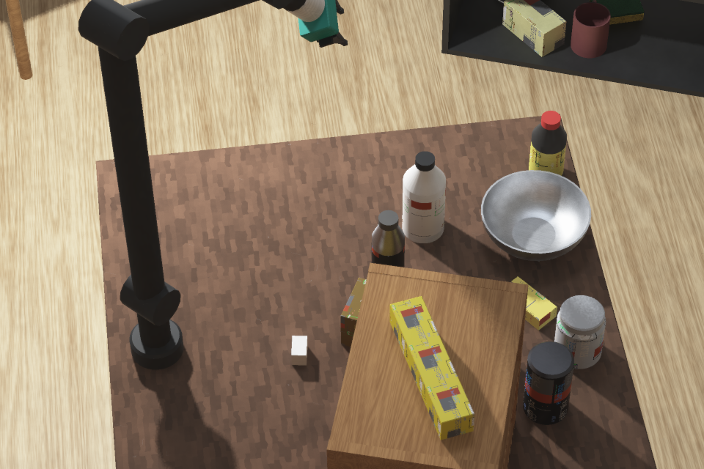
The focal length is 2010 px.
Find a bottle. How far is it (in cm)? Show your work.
Location: (424, 200)
Endpoints: (402, 197), (444, 197)
Size in the image = 444 - 402 = 42 px
Actual size ≈ 6.4 cm
Distance from the camera = focal length * actual size / size in the image = 2010 * 6.4 / 42 = 306.3 cm
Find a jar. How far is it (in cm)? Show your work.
Location: (581, 329)
Endpoints: (574, 367), (585, 295)
Size in the image = sqrt((585 - 574)^2 + (367 - 295)^2) = 73 px
Actual size ≈ 11.1 cm
Distance from the camera = focal length * actual size / size in the image = 2010 * 11.1 / 73 = 305.6 cm
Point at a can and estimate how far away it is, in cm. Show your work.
Location: (548, 382)
Endpoints: (525, 380), (570, 385)
Size in the image = sqrt((570 - 525)^2 + (385 - 380)^2) = 45 px
Actual size ≈ 6.4 cm
Distance from the camera = focal length * actual size / size in the image = 2010 * 6.4 / 45 = 285.9 cm
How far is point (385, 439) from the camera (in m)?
2.52
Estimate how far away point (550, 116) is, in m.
3.13
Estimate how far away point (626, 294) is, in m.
4.03
